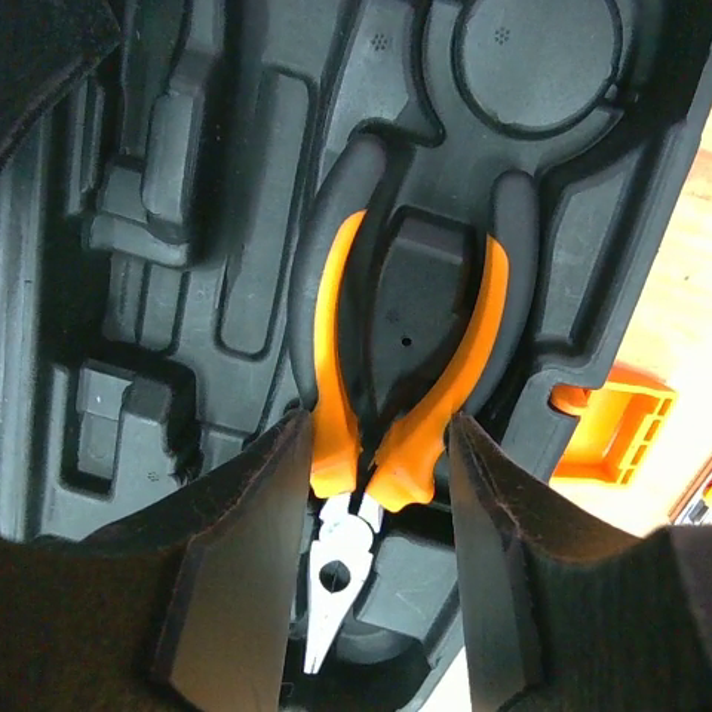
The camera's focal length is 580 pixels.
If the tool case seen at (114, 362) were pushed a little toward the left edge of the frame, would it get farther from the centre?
Yes.
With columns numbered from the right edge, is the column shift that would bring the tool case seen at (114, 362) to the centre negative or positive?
Negative.
